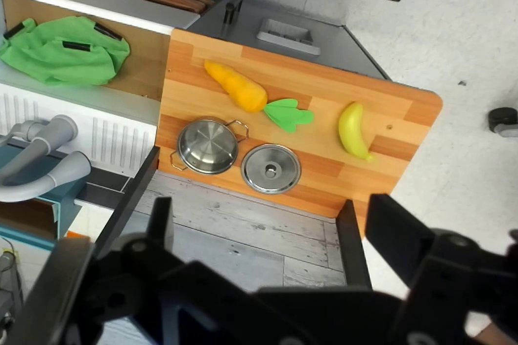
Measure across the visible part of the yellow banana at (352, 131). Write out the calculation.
True size ≈ 7.9 cm
Opposite edges: (348, 106), (358, 157)
Apparent size = sqrt((358 - 348)^2 + (157 - 106)^2) = 52 px
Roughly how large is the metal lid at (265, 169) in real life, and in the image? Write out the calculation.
True size ≈ 9.6 cm
Opposite edges: (241, 169), (300, 169)
Apparent size = 300 - 241 = 59 px
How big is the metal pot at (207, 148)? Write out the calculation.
True size ≈ 9.9 cm
Opposite edges: (177, 141), (237, 149)
Apparent size = sqrt((237 - 177)^2 + (149 - 141)^2) = 61 px
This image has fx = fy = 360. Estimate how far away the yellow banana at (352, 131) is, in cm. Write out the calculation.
Depth = focal length * true size / apparent size = 360 * 7.9 / 52 = 54.7 cm
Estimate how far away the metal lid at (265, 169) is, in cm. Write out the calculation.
Depth = focal length * true size / apparent size = 360 * 9.6 / 59 = 58.6 cm
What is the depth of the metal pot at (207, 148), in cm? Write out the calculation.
Depth = focal length * true size / apparent size = 360 * 9.9 / 61 = 58.4 cm
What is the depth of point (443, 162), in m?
1.116
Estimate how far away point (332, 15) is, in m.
0.967
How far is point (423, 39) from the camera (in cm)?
95.7
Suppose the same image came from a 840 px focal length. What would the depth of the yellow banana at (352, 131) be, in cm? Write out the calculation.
Depth = focal length * true size / apparent size = 840 * 7.9 / 52 = 127.6 cm
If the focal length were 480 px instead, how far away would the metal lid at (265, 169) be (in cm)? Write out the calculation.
Depth = focal length * true size / apparent size = 480 * 9.6 / 59 = 78.1 cm
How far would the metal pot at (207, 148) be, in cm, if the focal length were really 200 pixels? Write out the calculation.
Depth = focal length * true size / apparent size = 200 * 9.9 / 61 = 32.5 cm
